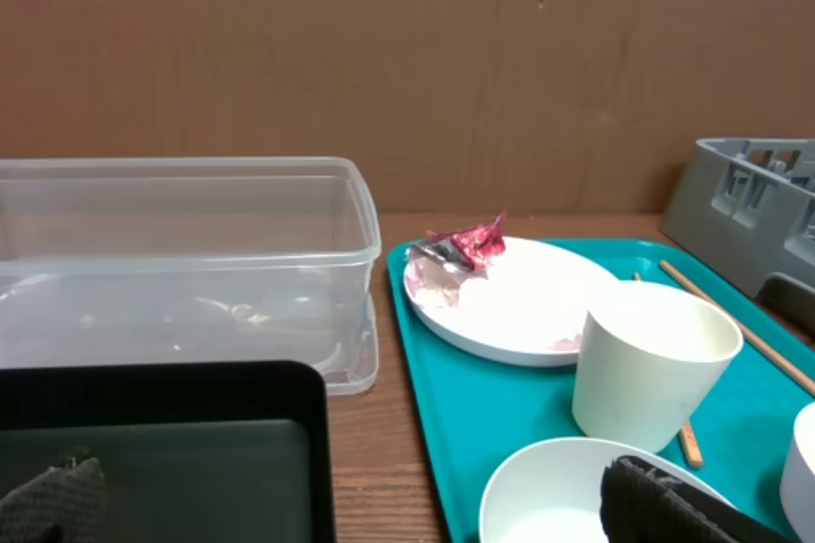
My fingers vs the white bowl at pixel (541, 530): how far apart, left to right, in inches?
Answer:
Right 3.6 in
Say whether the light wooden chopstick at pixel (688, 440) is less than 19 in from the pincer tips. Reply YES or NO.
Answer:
YES
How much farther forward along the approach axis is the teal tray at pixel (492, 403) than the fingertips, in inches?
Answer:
Approximately 8.2 in
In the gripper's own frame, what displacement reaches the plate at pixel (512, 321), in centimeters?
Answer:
Right 12.7 cm, then down 13.5 cm, then forward 29.7 cm
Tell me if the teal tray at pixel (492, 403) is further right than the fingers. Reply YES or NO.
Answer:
YES
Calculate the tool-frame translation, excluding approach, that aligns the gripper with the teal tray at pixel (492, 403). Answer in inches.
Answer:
Right 3.6 in, then down 5.8 in
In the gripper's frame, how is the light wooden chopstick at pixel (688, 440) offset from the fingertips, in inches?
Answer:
Right 7.9 in, then down 5.7 in, then forward 6.7 in
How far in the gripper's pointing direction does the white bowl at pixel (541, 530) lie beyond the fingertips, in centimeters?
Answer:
Approximately 10.6 cm
